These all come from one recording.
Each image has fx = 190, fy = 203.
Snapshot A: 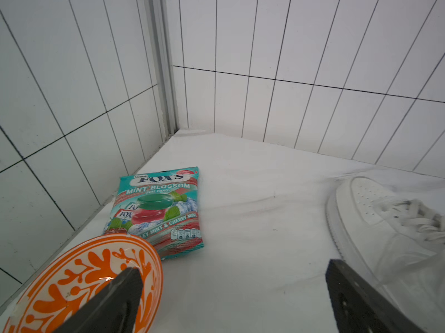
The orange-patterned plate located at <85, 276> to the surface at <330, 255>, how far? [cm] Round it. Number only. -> 28
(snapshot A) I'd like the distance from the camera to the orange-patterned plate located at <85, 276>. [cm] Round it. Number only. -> 18
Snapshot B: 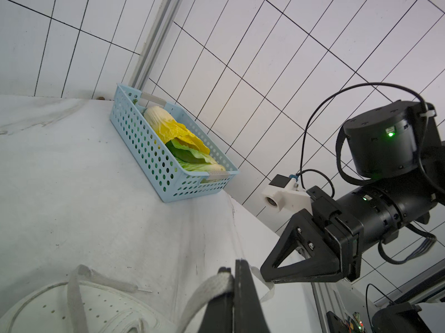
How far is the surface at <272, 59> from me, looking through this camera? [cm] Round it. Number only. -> 48
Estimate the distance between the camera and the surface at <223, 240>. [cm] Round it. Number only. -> 37
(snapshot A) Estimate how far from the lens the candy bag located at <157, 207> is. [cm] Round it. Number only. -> 26
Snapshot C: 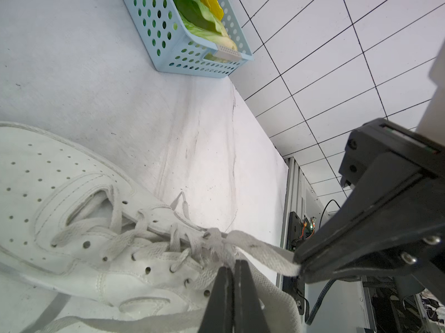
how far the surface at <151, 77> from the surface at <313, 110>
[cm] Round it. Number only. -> 42
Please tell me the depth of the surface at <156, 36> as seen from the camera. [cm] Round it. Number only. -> 26
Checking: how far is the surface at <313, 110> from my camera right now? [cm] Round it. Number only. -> 50
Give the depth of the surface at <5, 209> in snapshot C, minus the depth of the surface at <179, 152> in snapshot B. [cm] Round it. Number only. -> -29
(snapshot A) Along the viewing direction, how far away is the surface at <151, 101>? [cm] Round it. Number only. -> 43
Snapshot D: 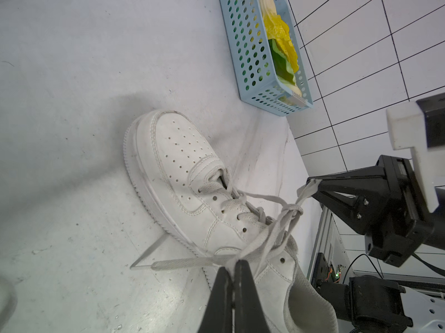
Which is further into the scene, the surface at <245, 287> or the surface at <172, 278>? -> surface at <172, 278>
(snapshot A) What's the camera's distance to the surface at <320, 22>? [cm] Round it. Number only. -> 30
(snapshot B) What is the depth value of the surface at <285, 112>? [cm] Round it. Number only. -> 51
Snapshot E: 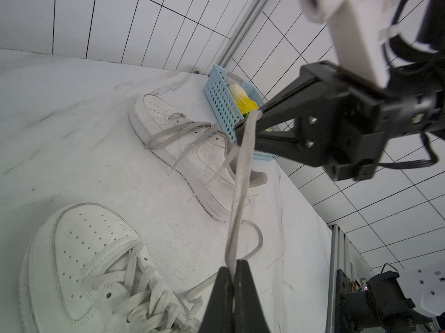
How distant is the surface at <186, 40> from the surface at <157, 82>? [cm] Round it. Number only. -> 15
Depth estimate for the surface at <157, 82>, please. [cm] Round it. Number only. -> 47
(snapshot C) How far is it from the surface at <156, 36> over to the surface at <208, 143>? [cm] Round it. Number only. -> 16
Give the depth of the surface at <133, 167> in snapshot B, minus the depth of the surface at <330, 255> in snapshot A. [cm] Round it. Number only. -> 12
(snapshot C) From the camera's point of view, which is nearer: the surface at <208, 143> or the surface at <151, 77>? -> surface at <151, 77>
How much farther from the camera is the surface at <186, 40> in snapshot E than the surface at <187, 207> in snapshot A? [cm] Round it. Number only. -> 26
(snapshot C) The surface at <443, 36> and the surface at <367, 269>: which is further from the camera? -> surface at <443, 36>
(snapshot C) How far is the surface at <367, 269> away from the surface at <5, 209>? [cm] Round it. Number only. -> 20
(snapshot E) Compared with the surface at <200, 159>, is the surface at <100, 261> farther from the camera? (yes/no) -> no
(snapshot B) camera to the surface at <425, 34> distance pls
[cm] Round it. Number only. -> 39
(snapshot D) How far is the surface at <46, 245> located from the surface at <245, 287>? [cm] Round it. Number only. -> 15
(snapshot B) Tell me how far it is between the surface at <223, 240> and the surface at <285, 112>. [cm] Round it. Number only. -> 35
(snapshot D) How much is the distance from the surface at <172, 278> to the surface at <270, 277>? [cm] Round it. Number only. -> 10
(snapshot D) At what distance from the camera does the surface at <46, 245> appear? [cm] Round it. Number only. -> 13
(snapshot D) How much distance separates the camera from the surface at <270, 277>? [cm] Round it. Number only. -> 16
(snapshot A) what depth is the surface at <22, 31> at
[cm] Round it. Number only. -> 22
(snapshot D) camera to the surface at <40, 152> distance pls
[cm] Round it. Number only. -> 14
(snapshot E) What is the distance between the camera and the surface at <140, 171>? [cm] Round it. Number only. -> 31
